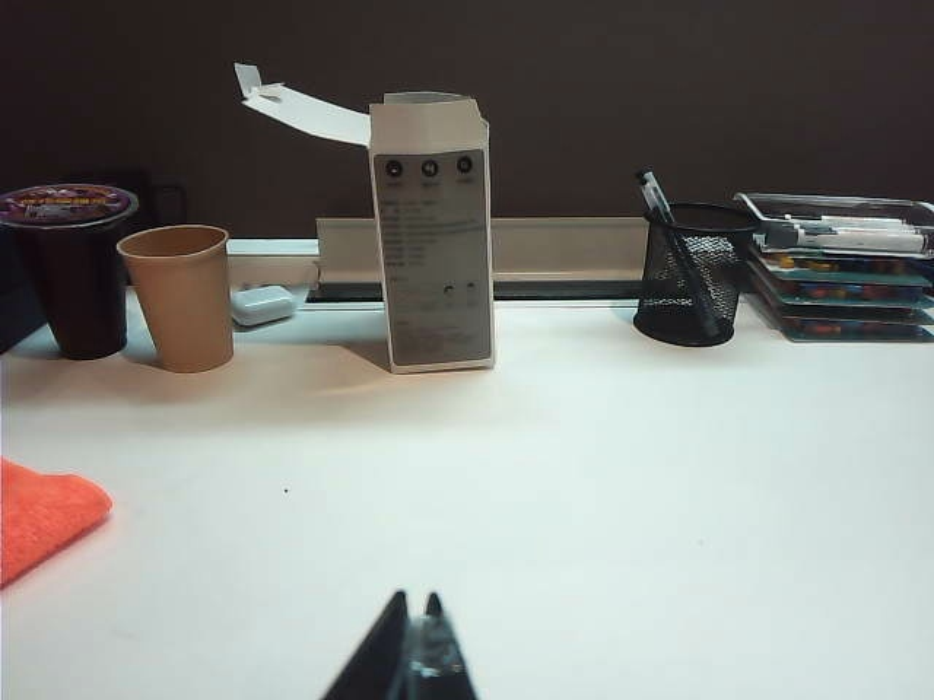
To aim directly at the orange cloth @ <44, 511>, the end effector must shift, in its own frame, down.
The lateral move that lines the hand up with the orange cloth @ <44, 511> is 20.7 centimetres left.
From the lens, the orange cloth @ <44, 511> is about 32.8 centimetres away.
